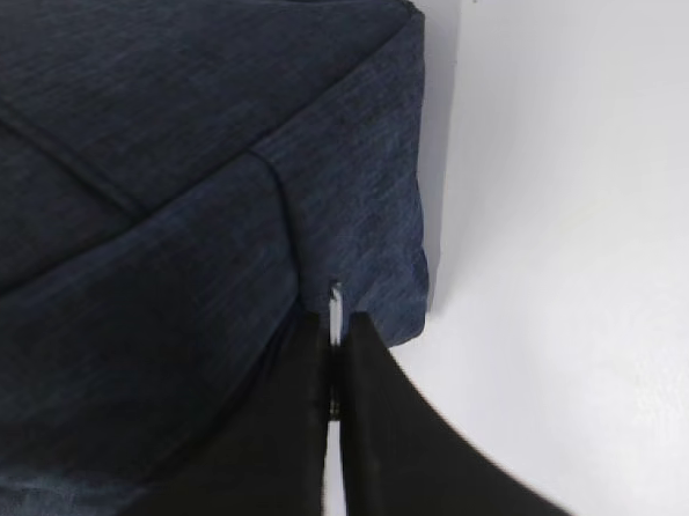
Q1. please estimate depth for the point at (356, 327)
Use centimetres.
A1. About 10.8 cm.

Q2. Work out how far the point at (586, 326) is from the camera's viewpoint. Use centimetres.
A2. Roughly 21.2 cm.

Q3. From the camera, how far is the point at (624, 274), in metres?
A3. Close to 0.196 m.

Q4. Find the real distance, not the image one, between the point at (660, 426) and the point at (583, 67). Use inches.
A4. Roughly 5.2 in in a straight line.

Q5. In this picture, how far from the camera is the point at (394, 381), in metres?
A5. Estimated at 0.091 m.

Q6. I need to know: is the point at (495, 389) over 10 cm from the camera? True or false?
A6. True

